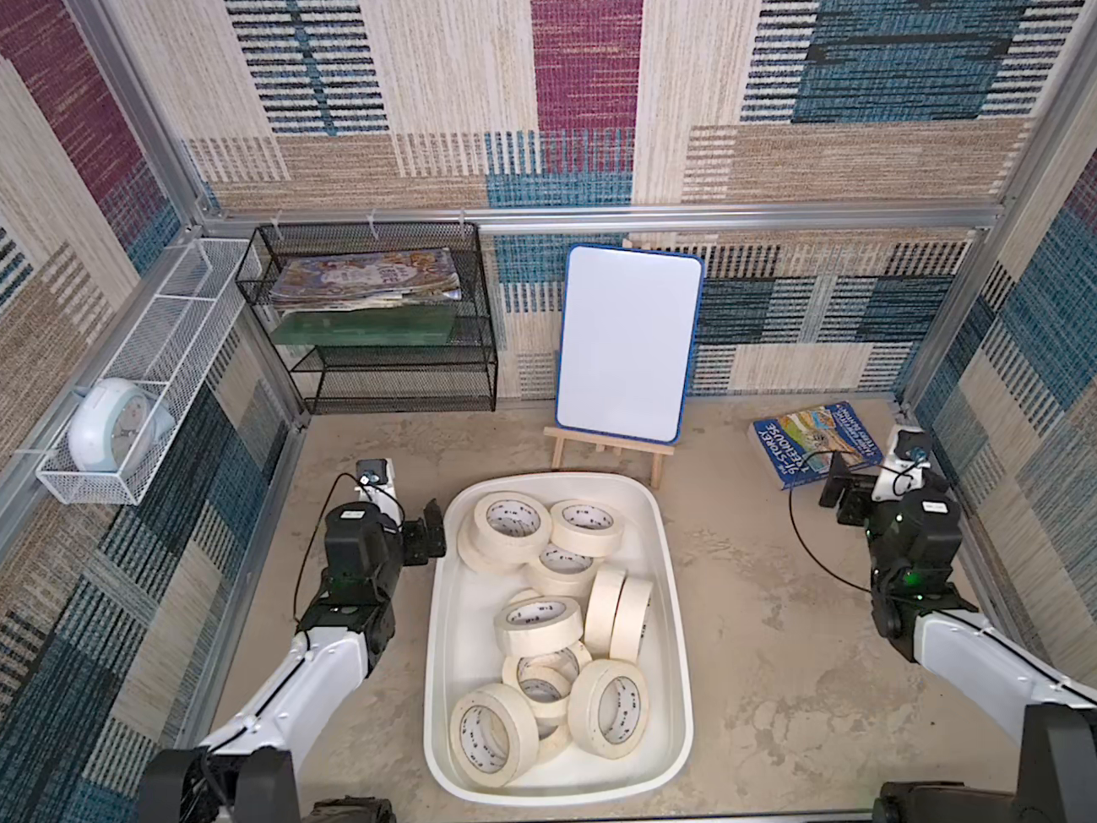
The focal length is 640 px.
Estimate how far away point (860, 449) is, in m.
1.13
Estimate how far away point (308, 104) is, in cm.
84.4
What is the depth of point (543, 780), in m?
0.82
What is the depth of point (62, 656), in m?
0.70
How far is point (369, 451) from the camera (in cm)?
117.2
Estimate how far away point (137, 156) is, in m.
0.85
